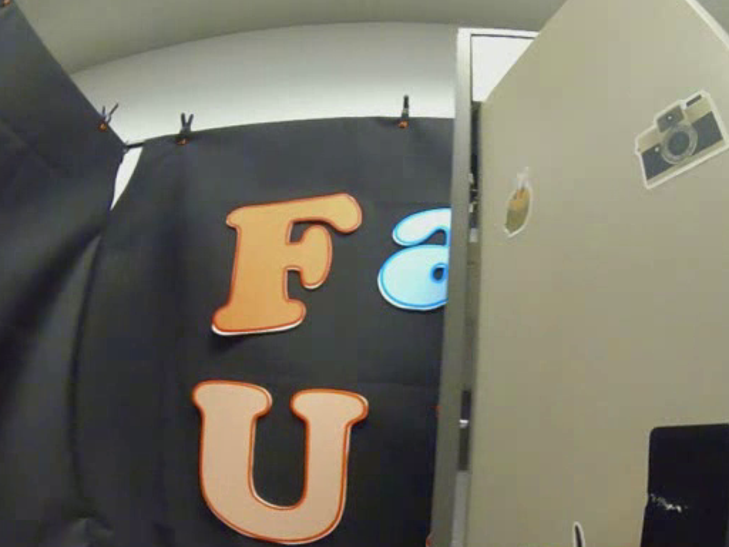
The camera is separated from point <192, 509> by 688 mm.
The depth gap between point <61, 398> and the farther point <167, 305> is 199 mm.
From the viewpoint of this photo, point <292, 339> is 798 mm away.
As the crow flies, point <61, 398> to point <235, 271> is 431 mm.
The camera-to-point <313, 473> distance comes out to 681 mm.
